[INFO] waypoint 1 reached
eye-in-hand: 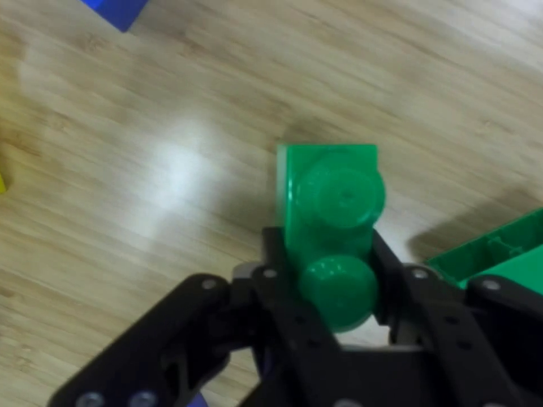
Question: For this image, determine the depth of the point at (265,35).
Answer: 18.7 cm

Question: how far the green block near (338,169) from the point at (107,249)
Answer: 12.8 cm

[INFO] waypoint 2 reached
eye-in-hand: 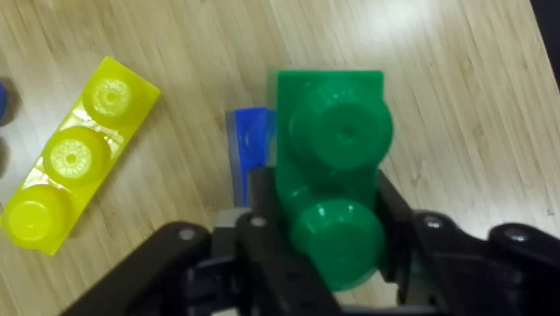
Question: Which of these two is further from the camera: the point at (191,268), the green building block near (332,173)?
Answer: the green building block near (332,173)

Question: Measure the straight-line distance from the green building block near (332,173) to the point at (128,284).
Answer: 6.4 cm

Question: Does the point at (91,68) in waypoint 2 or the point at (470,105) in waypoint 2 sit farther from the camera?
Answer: the point at (470,105) in waypoint 2

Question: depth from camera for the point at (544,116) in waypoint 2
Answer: 31.9 cm

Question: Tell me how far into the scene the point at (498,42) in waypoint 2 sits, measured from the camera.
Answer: 30.8 cm

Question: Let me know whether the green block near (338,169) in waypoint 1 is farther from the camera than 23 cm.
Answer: no

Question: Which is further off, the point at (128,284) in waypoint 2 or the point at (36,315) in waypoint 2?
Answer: the point at (36,315) in waypoint 2

